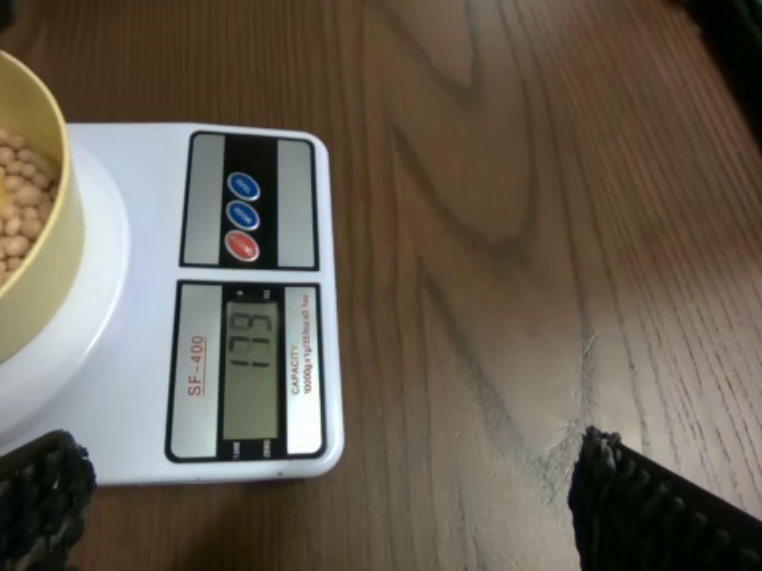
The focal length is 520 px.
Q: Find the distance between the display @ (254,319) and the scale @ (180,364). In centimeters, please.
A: That's roughly 3.2 cm.
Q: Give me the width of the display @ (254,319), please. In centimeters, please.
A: 2.0 cm wide.
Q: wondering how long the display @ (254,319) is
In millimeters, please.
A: I'd say 52 mm.
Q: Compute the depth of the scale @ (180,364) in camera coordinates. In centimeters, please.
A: The camera is 18.8 cm from the scale @ (180,364).
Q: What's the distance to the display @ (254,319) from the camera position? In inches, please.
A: It's 7.9 in away.
